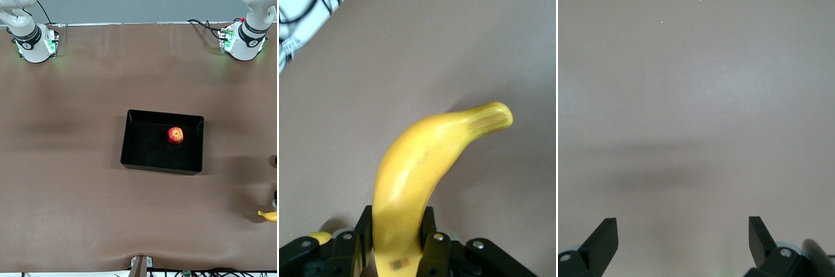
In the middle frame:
[request] Tell me the distance from the camera to the banana seen at [422, 167]. A rough figure will do. Answer in a sentence.
[reply] The distance from the camera to the banana seen at [422, 167] is 5 inches.
[request] How far would I have to move to get from the spot at [312, 195] to the spot at [408, 250] in a straight line? A rough figure will do. Answer in a sentence.
[reply] Measured in 3D, the distance from the spot at [312, 195] to the spot at [408, 250] is 6 inches.
[request] What is the distance between the camera and the spot at [455, 58]? A rough figure will do. Answer in a sentence.
[reply] The distance from the camera to the spot at [455, 58] is 9 inches.
[request] how far is it the spot at [406, 187] to the spot at [316, 234]
A rough figure will do. Answer in a sentence.
[reply] A straight line from the spot at [406, 187] to the spot at [316, 234] would be 6 inches long.
[request] What's the straight distance from the spot at [455, 58] over to the banana seen at [422, 167]? A rough figure will do. Answer in a sentence.
[reply] The 3D distance between the spot at [455, 58] and the banana seen at [422, 167] comes to 5 inches.
[request] How far away does the spot at [312, 195] sit from the point where this was shot? A rough figure will do. Answer in a sentence.
[reply] In camera coordinates, the spot at [312, 195] has a depth of 10 inches.
[request] From the camera's point of view, how much farther is the spot at [406, 187] than the spot at [333, 248]? A rough figure will do. Answer in a sentence.
[reply] The spot at [406, 187] is more remote from the camera than the spot at [333, 248] by 1 inch.
[request] Which is closer to where the photo was taken from, the spot at [408, 250] or the spot at [316, 234]? Answer in a sentence.
[reply] Between the spot at [316, 234] and the spot at [408, 250], the nearer to the camera turns out to be the spot at [408, 250].
